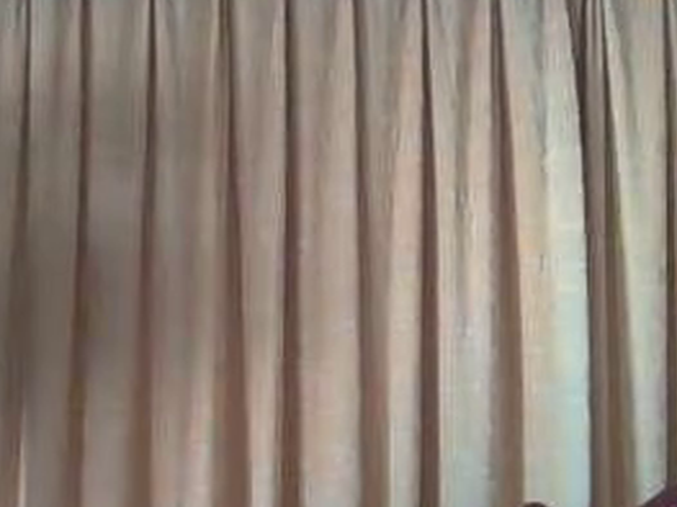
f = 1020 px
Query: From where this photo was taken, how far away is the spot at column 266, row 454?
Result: 2.50 meters
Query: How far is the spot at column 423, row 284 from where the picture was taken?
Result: 2.62 meters
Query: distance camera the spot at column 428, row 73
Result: 2.73 meters
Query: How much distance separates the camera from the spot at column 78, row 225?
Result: 2.59 meters
